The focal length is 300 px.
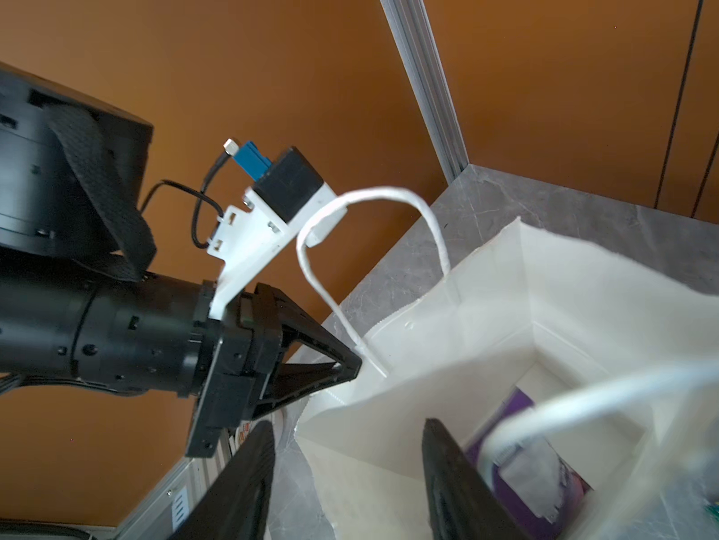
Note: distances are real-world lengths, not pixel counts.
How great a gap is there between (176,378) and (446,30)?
56.4 centimetres

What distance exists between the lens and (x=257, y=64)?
0.410 meters

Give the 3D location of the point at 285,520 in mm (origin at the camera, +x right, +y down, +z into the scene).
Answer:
(-111, 348, 455)

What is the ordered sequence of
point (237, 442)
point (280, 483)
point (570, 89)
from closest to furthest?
point (570, 89)
point (280, 483)
point (237, 442)

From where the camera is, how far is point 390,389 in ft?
0.810

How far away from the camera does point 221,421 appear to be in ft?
0.476

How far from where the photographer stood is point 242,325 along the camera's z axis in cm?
14.9

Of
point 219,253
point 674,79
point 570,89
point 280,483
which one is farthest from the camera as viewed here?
point 280,483

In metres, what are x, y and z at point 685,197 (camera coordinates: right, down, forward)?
(0.413, -0.086, 0.400)

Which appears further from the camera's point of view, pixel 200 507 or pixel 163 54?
pixel 163 54

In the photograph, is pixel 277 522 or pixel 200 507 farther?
pixel 277 522

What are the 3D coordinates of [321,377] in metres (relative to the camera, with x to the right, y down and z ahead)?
(-0.027, 0.068, 0.207)

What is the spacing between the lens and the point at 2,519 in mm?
482

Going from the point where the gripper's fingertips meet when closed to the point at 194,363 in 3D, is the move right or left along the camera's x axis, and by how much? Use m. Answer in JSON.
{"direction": "left", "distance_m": 0.077}

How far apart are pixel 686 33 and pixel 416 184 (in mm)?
411

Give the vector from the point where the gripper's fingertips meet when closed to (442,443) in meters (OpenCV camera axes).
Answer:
(0.027, -0.006, -0.014)

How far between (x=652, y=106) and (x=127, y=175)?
509mm

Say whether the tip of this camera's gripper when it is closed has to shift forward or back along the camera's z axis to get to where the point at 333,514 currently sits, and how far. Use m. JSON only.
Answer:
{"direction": "forward", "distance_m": 0.078}

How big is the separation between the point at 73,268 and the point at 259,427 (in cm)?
12.3

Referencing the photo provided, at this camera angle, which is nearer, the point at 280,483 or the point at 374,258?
the point at 280,483

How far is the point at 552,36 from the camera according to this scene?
1.223 ft

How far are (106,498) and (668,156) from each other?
1027 mm

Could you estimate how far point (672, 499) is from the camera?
297 millimetres

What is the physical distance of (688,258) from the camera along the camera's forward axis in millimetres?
390

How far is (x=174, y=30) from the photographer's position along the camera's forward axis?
0.350 m

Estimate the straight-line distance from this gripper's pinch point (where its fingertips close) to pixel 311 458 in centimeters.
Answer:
12.6

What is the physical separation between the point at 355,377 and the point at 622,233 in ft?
1.491
